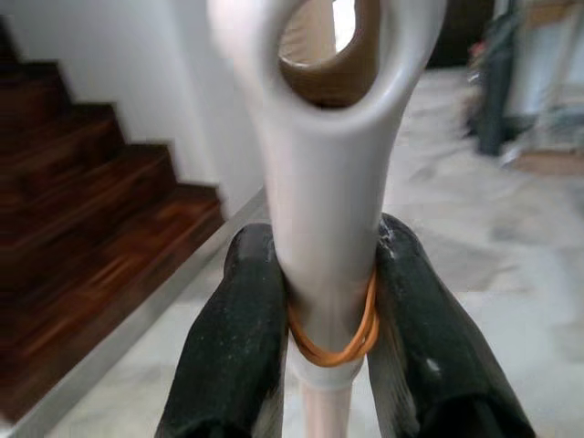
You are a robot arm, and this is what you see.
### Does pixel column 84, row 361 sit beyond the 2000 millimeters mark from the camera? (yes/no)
No

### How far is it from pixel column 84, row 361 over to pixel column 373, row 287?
Roughly 1087 millimeters.

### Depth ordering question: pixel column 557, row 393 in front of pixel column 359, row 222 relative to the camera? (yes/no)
No

